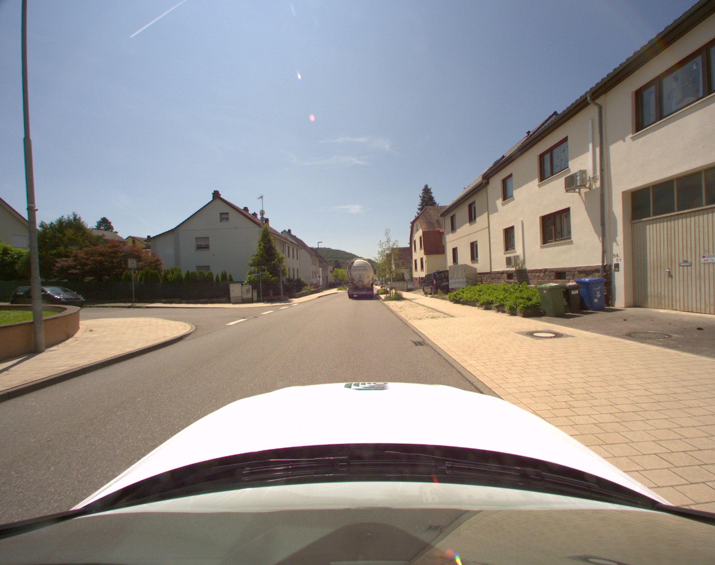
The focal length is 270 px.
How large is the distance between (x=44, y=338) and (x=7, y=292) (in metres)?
23.8

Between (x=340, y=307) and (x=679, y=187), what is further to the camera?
(x=340, y=307)

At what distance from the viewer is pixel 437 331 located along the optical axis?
7.70 meters

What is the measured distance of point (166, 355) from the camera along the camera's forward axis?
5917mm

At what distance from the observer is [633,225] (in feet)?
28.0

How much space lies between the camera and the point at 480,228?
1814 cm

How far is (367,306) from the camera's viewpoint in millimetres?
17242

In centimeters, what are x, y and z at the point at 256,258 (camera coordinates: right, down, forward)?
(-905, -192, 2291)

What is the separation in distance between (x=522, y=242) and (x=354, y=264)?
564 inches

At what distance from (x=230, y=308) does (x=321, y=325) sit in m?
11.0

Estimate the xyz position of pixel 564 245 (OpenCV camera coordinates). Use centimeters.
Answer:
(833, -143, 1103)

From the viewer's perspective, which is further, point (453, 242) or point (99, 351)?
point (453, 242)

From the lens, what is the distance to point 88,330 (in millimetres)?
8516

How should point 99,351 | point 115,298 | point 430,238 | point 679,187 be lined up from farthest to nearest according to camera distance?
point 430,238 → point 115,298 → point 679,187 → point 99,351

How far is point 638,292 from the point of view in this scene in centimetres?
850

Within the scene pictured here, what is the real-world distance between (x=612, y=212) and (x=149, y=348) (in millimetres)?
14091

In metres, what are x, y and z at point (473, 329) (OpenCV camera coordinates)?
(3.18, 1.36, 7.63)

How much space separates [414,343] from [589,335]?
397 cm

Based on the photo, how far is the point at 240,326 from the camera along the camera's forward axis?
31.7ft

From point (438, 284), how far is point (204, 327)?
1636cm

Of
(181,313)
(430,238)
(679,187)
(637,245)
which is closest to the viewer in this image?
(679,187)

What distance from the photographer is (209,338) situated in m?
7.68

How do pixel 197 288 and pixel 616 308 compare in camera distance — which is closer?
pixel 616 308
